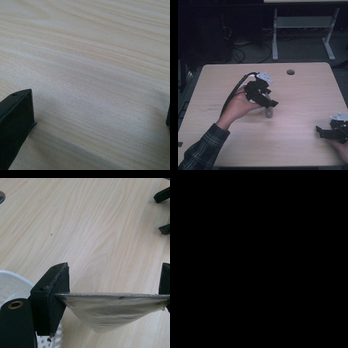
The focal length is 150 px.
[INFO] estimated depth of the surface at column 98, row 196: 35.9 cm.
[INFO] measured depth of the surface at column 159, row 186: 36.7 cm.
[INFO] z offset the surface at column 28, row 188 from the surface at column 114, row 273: 9.5 cm.
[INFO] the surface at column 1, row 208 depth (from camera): 35.6 cm.
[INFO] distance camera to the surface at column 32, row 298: 7.2 cm.
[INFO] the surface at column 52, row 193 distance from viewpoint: 36.7 cm.
